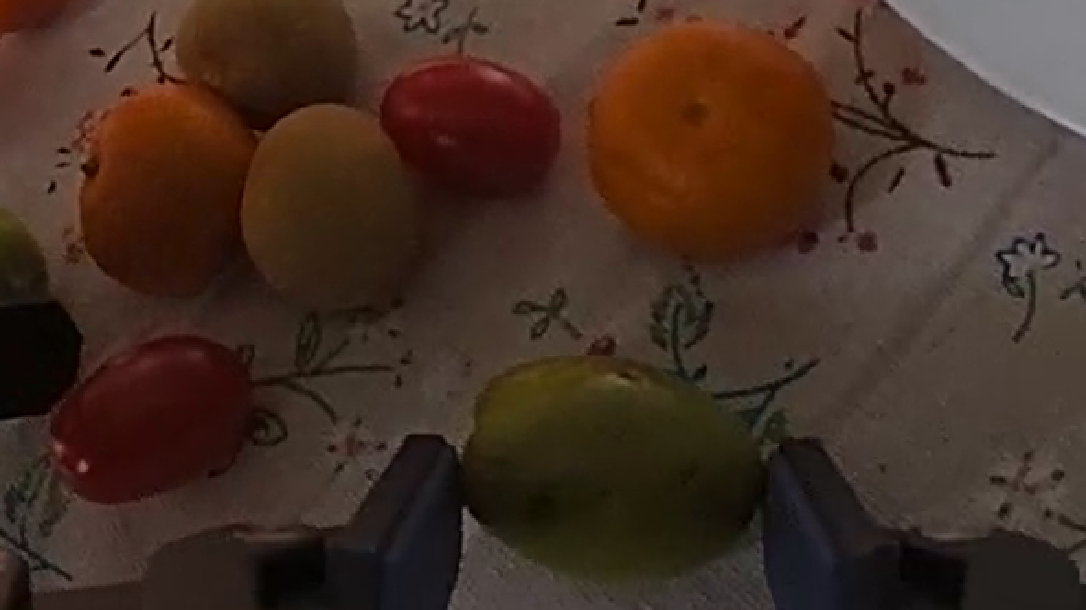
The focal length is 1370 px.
Input: From the kiwi at (333, 203), in which camera directions and by how much does the orange at (701, 120) lie? Left/right, up/down, forward/back please. Use inches. Roughly is fine. Use signs: + is right and up and forward.
Output: 2, 0, 0
Input: Is the kiwi slimmer than 0.4 inches?
Output: No.
Input: I need to know whether the orange at (701, 120) is narrow enough for fingers that open to 0.6 inches. Is it?
Output: No.
